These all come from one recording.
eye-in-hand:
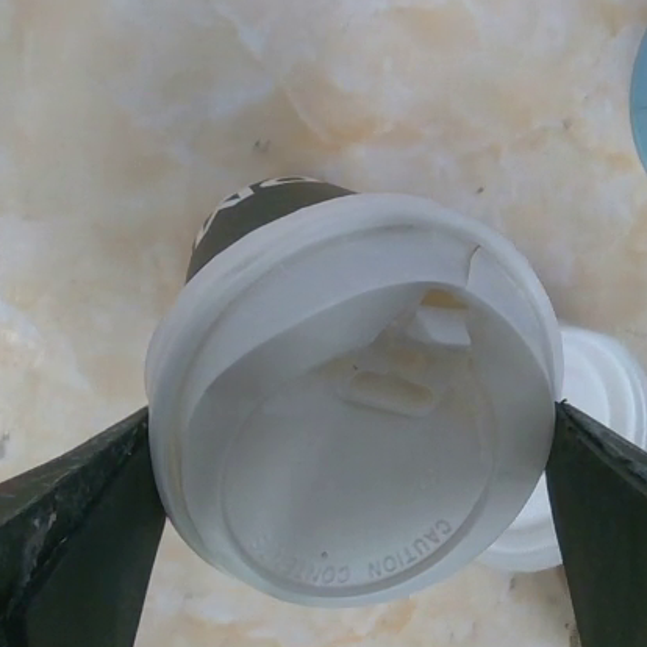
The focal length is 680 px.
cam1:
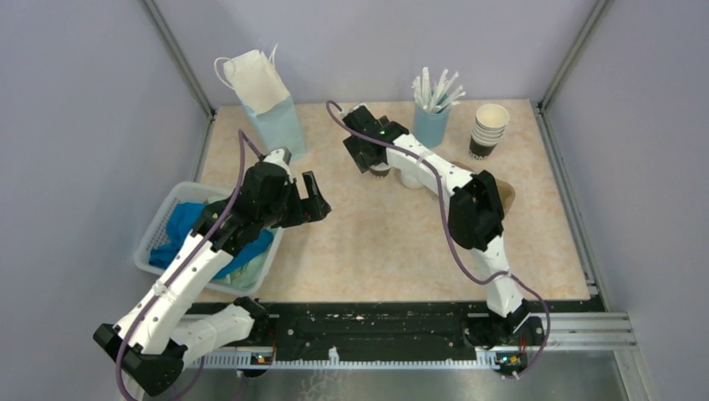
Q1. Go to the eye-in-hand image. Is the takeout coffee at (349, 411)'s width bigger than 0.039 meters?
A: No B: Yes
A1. B: Yes

